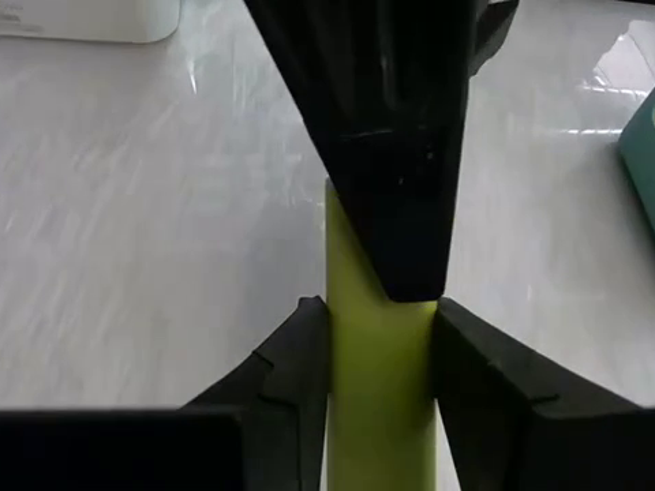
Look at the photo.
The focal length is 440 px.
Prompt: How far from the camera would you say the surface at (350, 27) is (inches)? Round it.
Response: 3 inches

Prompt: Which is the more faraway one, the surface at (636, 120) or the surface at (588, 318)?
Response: The surface at (636, 120)

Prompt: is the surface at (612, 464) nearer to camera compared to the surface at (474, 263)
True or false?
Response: True

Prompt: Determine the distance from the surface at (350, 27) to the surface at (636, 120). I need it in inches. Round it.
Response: 12 inches

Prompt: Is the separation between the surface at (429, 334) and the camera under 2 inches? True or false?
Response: False

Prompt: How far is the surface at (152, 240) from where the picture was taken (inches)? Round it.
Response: 9 inches

